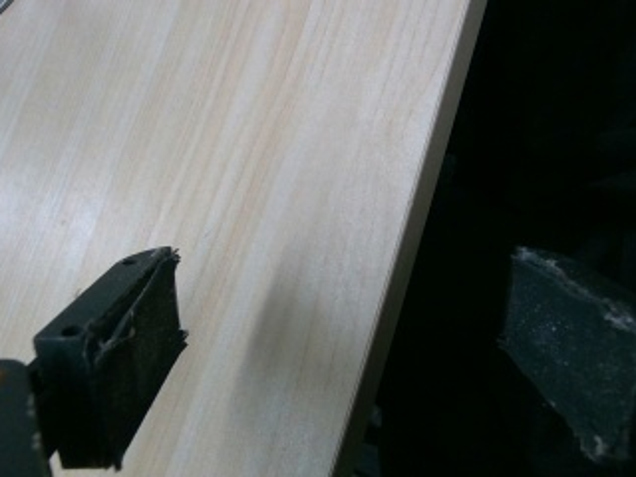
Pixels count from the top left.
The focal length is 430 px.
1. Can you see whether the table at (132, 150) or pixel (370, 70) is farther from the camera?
The table at (132, 150)
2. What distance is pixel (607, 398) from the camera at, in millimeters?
66 mm
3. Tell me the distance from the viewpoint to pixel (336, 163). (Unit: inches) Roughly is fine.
5 in
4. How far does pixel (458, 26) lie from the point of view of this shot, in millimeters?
112 mm
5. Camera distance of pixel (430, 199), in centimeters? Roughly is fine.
11 cm
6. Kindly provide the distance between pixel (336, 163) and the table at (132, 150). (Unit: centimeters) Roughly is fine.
8 cm
